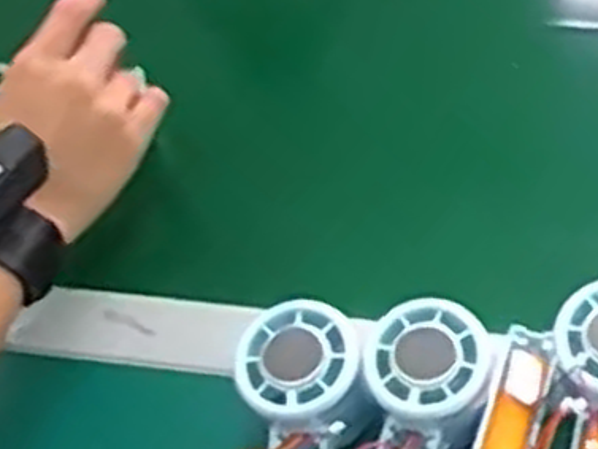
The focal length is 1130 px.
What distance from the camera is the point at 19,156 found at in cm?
55.9

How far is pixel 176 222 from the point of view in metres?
1.534

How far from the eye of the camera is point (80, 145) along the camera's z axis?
61.3cm

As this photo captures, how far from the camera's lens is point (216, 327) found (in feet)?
2.039

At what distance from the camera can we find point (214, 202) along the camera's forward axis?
1.524 meters

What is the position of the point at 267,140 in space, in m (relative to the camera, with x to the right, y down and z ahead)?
(-0.037, -0.109, 1.491)

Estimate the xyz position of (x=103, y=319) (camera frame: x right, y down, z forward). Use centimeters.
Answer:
(-10.2, 5.1, 63.4)

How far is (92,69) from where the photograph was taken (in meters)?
0.627

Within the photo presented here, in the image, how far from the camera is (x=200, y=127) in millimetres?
1457

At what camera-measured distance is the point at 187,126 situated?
57.11 inches

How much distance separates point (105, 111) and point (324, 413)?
21.3 centimetres

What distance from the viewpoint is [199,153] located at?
149.3cm

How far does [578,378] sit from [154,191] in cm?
105.1

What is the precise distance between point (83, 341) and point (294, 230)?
0.970m

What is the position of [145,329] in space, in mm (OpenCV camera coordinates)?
(-79, 55, 622)
